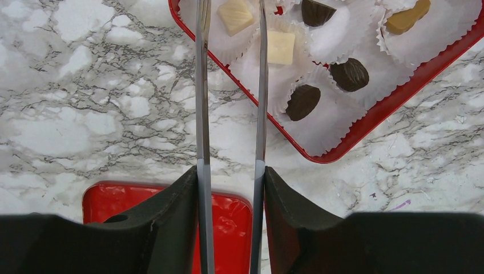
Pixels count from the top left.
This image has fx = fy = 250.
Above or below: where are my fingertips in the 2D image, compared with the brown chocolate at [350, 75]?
Below
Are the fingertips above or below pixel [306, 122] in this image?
Below
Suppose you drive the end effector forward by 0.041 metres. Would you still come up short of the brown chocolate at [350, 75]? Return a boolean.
True
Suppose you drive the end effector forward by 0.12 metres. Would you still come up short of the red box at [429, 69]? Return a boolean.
False
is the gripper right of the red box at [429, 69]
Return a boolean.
False
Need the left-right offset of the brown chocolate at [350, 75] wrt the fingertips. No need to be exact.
4 inches right
